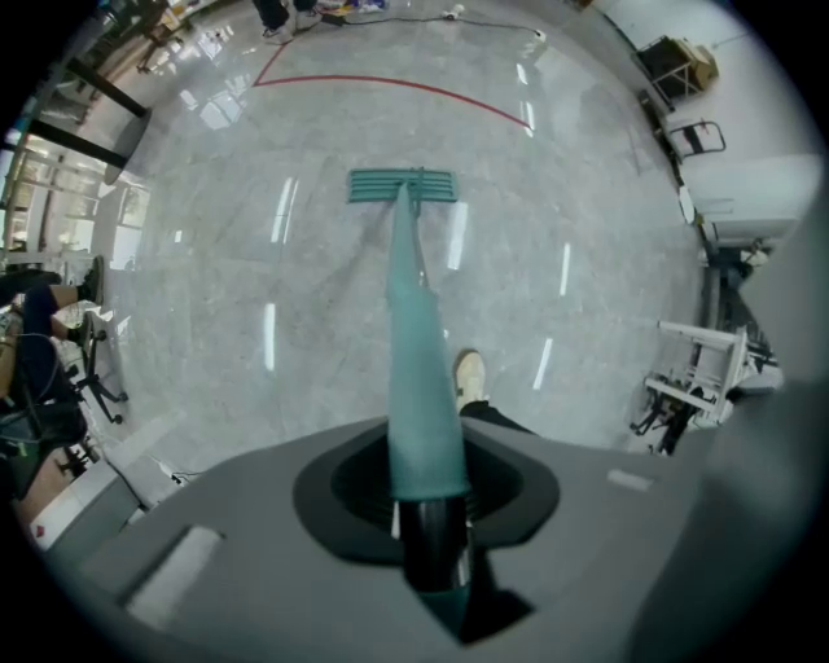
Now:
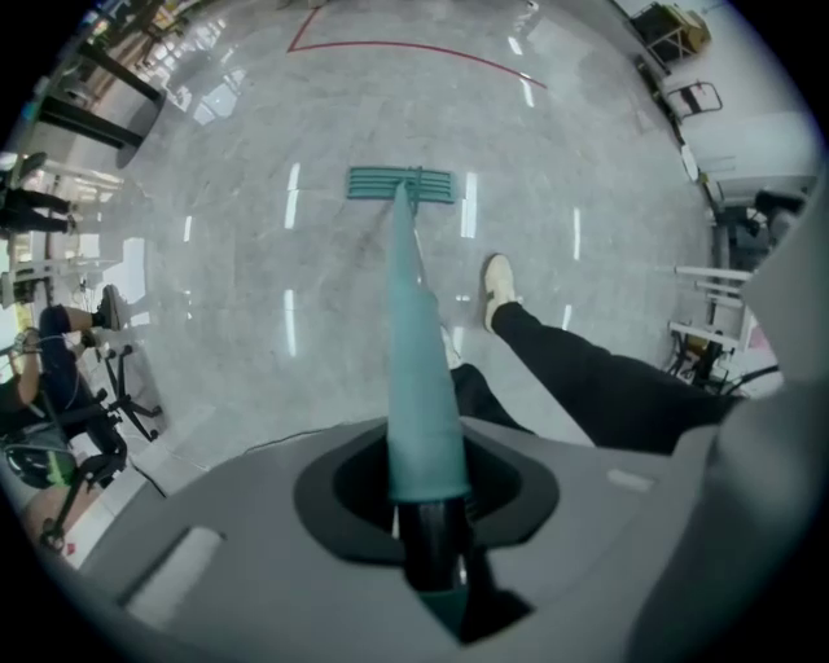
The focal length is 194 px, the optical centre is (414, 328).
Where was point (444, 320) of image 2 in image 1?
hidden
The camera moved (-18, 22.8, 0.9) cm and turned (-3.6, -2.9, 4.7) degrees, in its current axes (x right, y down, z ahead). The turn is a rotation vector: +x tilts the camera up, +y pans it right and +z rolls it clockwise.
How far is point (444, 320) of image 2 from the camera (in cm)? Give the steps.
Match in image 1: hidden, so can't triangulate
Estimated depth ≈ 61.9 cm
